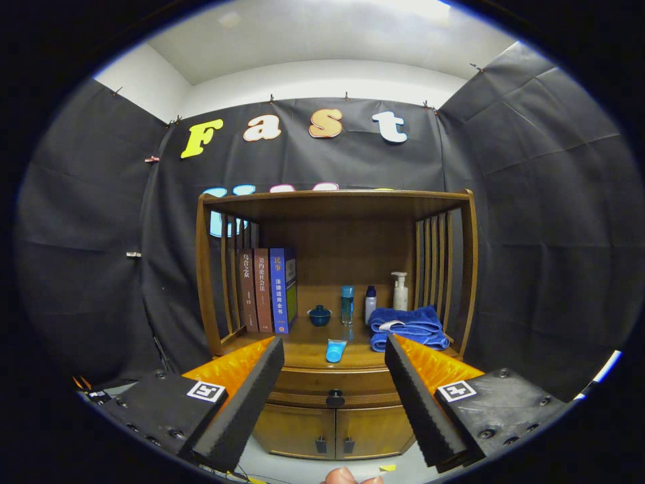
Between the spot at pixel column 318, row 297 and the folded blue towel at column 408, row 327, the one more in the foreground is the folded blue towel at column 408, row 327.
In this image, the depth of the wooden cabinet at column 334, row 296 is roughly 70.5 cm.
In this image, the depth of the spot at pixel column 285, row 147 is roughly 113.1 cm.
